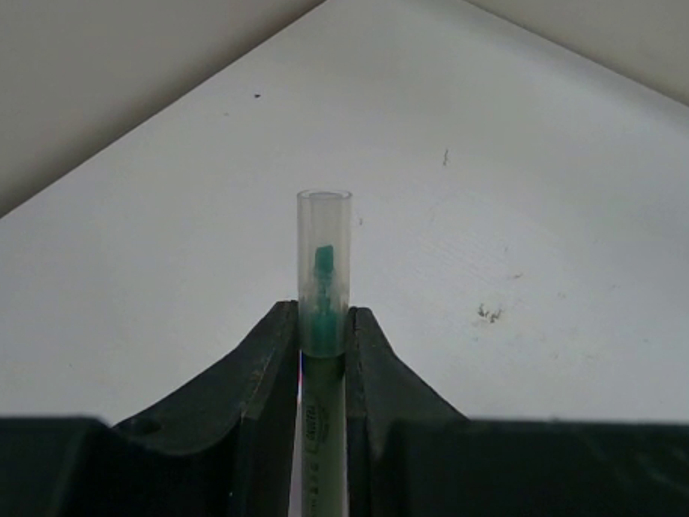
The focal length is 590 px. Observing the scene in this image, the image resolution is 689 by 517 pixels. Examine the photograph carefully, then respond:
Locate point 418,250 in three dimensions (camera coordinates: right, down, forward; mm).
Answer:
(48, -5, 382)

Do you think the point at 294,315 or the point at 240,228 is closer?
the point at 294,315

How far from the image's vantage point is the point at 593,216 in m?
0.41

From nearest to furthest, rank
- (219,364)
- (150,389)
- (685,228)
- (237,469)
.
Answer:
(237,469) → (219,364) → (150,389) → (685,228)

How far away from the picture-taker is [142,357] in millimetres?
325

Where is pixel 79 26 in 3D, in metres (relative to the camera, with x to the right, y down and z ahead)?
(-0.172, -0.150, 0.375)

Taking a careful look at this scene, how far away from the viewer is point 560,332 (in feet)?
1.16

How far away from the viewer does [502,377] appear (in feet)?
1.10

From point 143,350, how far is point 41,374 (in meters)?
0.05

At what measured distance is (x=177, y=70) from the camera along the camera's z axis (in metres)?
0.46

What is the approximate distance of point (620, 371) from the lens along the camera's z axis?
0.34 metres

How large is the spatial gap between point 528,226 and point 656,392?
0.13m

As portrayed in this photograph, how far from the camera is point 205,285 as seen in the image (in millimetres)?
356

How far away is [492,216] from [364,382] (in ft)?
1.08

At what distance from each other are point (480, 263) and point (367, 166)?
0.353ft

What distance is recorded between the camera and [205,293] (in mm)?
352

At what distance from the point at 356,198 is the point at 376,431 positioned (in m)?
0.34

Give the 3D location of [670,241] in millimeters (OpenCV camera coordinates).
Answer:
(223, -11, 401)

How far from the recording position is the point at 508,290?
36.9 cm

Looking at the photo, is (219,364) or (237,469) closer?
(237,469)

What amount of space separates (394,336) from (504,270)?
8.9 cm

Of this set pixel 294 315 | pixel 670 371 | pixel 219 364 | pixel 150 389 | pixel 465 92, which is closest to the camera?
pixel 219 364

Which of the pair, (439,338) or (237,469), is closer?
(237,469)
